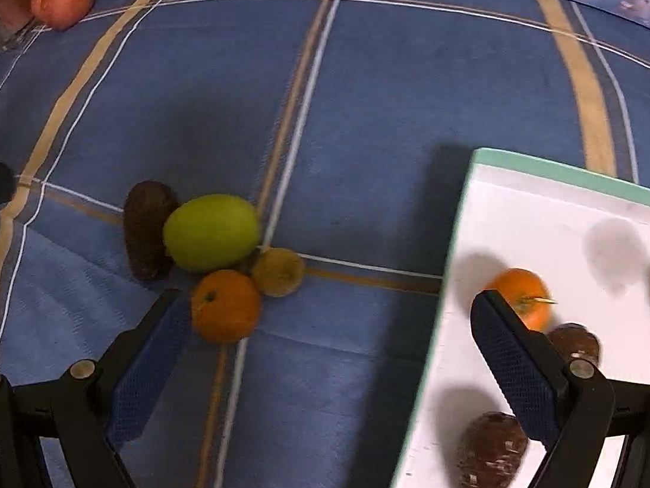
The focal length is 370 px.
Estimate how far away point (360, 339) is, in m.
0.169
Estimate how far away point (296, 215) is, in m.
0.202
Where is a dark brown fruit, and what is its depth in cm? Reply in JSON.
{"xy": [147, 230], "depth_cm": 18.0}
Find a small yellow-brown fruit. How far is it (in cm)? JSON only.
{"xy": [278, 271], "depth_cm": 17.1}
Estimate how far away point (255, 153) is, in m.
0.222
